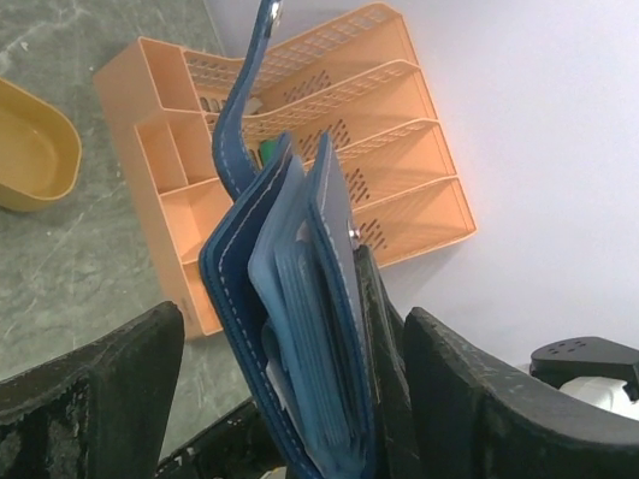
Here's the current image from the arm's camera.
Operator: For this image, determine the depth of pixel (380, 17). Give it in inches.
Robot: 28.3 in
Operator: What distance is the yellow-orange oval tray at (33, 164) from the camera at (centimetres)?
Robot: 49.7 cm
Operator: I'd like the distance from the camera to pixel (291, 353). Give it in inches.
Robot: 4.4 in
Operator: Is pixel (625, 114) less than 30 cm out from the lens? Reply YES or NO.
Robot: NO
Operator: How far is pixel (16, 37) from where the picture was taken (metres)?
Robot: 0.530 m
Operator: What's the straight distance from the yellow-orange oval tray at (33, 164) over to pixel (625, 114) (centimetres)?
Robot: 66.7 cm
